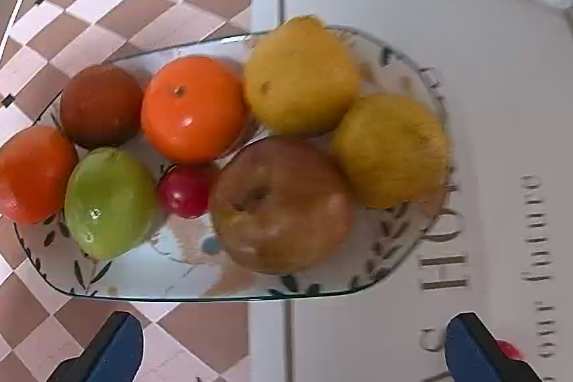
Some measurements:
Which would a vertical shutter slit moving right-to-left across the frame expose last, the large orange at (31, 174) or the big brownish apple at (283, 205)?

The large orange

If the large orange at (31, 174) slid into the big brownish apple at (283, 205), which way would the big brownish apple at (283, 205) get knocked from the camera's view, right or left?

Right

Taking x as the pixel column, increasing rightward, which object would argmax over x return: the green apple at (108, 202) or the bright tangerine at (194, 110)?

The bright tangerine

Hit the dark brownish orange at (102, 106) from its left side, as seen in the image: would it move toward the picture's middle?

Yes

